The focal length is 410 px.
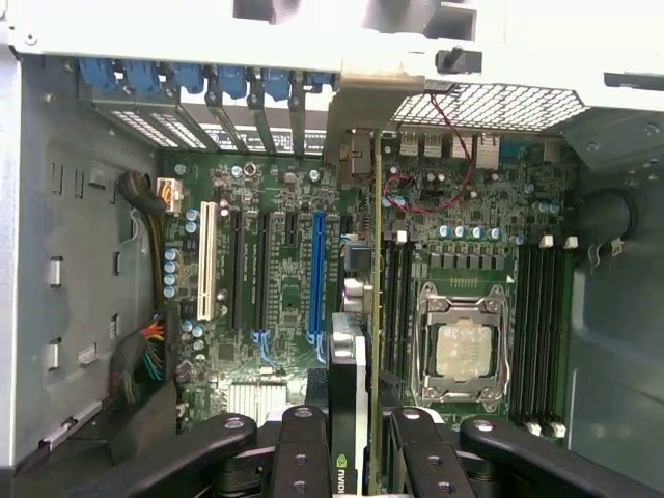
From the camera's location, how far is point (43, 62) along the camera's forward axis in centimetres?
17.1

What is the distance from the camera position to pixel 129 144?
0.255m

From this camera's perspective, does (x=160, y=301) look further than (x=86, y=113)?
Yes

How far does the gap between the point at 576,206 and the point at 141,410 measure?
343 mm

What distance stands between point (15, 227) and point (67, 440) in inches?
4.11

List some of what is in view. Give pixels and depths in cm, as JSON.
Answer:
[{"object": "upright gpu", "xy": [351, 358], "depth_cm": 12.6}, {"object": "CPU socket", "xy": [459, 348], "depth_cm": 31.5}]

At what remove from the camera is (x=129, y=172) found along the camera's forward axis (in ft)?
0.804

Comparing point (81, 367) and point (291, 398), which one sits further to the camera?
point (291, 398)

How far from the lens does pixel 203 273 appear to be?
0.297 meters

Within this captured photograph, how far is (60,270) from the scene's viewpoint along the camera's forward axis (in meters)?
0.189

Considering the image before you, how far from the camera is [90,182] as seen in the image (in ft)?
0.702

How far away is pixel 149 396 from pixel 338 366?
17.8cm

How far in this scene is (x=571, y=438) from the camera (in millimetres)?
323

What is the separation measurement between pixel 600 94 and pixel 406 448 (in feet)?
0.606

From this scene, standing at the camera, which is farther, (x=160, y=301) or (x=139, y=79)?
(x=160, y=301)

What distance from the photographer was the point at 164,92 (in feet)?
0.645

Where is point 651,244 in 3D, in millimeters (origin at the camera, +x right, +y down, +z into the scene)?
(202, -6, 255)

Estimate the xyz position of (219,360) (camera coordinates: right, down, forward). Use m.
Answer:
(-0.085, 0.081, 0.310)
